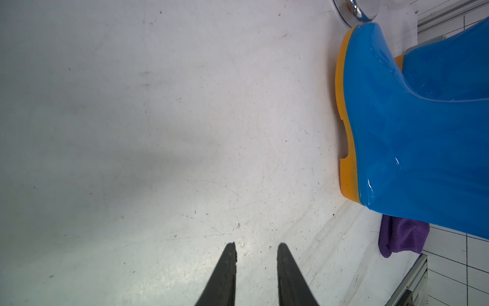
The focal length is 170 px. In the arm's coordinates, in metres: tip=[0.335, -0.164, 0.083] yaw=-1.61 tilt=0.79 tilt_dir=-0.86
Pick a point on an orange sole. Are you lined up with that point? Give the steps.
Orange sole: at (349, 170)
Where the gripper would land if lowered straight down: (205, 218)
Error right in the image ~ 0.203 m
Error up in the image ~ 0.032 m
Image right, in the arm's axes = (cos(yaw), sin(yaw)) = (cos(-1.61), sin(-1.61)) = (-0.039, -0.999)
Image up, in the arm's axes = (-sin(yaw), cos(yaw)) = (0.999, -0.039)
Move = error right * image right + error up * image up = 0.203 * (-0.039, -0.999) + 0.032 * (0.999, -0.039) = (0.024, -0.204) m
Target = tip + move = (0.335, -0.164) + (0.024, -0.204) = (0.359, -0.368) m
Distance to move = sqrt(0.024**2 + (-0.204)**2) = 0.205 m
Lined up (within 0.02 m)? 0.205 >= 0.02, so no
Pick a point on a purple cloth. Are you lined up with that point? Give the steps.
Purple cloth: at (403, 235)
Where the gripper would land if lowered straight down: (205, 218)
Error right in the image ~ 0.398 m
Error up in the image ~ -0.097 m
Image right, in the arm's axes = (cos(yaw), sin(yaw)) = (cos(-1.61), sin(-1.61)) = (-0.039, -0.999)
Image up, in the arm's axes = (-sin(yaw), cos(yaw)) = (0.999, -0.039)
Move = error right * image right + error up * image up = 0.398 * (-0.039, -0.999) + (-0.097) * (0.999, -0.039) = (-0.112, -0.394) m
Target = tip + move = (0.335, -0.164) + (-0.112, -0.394) = (0.223, -0.558) m
Distance to move = sqrt((-0.112)**2 + (-0.394)**2) = 0.410 m
Lined up (within 0.02 m)? 0.410 >= 0.02, so no
